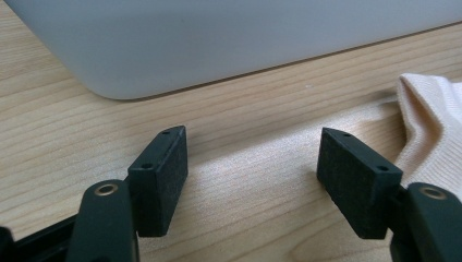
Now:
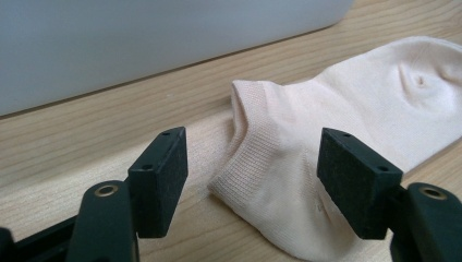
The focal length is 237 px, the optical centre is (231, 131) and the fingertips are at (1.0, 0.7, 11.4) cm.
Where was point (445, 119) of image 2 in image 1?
out of view
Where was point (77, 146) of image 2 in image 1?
[221, 133]
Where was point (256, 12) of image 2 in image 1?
out of view
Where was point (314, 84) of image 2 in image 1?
out of view
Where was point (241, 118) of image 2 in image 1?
[420, 118]
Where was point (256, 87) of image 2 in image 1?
[432, 83]
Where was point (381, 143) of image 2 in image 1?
out of view
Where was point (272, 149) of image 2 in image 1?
out of view
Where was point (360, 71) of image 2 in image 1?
out of view
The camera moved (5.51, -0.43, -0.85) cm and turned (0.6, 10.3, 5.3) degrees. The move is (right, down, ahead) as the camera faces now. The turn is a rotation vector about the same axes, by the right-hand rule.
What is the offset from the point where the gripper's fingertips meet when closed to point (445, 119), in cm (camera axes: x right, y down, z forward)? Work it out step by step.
In image 1: out of view, so can't triangulate
Depth ≈ 15.4 cm
Right of the camera = (x - centre x) · depth / focal length = (445 - 231) · 15.4 / 237 = 13.9 cm
Down from the camera = (y - centre y) · depth / focal length = (119 - 131) · 15.4 / 237 = -0.8 cm
From the fingertips = (right, down, depth) - fingertips = (13.9, -0.8, 15.4) - (1.0, 0.7, 11.4) = (12.9, -1.5, 4.0) cm
Between the fingers? no
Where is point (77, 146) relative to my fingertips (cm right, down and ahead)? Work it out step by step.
In image 1: (221, 133)
Lens distortion: small
Without the rotation = (221, 133) rotated by (-0.6, -10.3, -5.3) degrees = (178, 139)
Disparity in x = 178 - 77 = 101 px
Pixels from centre = 178 - 231 = -53 px
Depth = (focal length · move right - pixels from centre · move ahead) / disparity = (237 · 5.51 - (-53) · (-0.85)) / 101 = (1305.87 - 45.05) / 101 = 1260.82 / 101 = 12.5 cm
Right of the camera = (x - centre x) · depth / focal length = (77 - 231) · 12.5 / 237 = -8.1 cm
Down from the camera = (y - centre y) · depth / focal length = (146 - 131) · 12.5 / 237 = 0.8 cm
From the fingertips = (right, down, depth) - fingertips = (-8.1, 0.8, 12.5) - (1.0, 0.7, 11.4) = (-9.1, 0.1, 1.1) cm
Between the fingers? no
